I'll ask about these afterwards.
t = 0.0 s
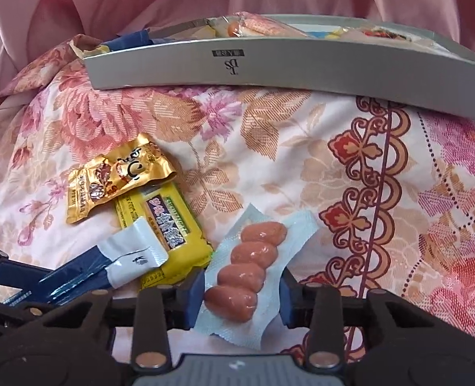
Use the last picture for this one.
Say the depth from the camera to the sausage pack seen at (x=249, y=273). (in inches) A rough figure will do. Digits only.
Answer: 5
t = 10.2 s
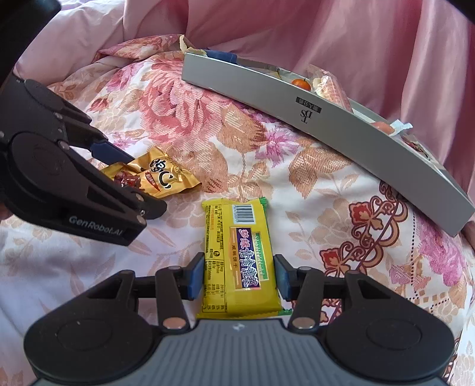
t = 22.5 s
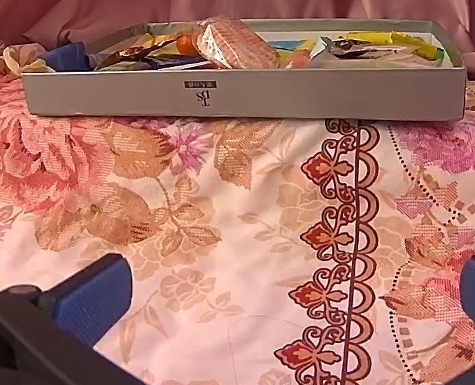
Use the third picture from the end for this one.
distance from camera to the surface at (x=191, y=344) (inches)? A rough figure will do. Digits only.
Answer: 6
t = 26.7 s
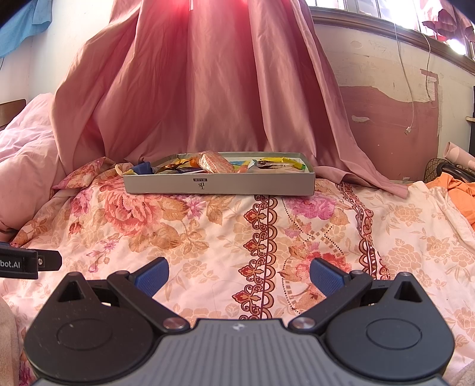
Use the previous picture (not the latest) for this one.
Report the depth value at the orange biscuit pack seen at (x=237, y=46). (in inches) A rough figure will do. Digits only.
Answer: 16
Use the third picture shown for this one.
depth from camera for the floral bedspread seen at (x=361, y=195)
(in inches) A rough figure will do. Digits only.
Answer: 13
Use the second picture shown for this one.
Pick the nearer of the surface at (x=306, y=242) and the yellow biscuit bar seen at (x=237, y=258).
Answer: yellow biscuit bar seen at (x=237, y=258)
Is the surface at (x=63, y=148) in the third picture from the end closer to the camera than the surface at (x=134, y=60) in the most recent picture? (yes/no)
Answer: Yes
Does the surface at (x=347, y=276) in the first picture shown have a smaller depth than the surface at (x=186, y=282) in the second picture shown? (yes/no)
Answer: No
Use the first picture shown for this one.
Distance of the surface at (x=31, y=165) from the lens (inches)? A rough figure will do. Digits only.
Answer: 12
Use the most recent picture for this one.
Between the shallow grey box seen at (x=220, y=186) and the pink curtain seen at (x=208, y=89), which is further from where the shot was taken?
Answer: pink curtain
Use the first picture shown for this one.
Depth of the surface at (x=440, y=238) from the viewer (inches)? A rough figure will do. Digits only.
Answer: 6
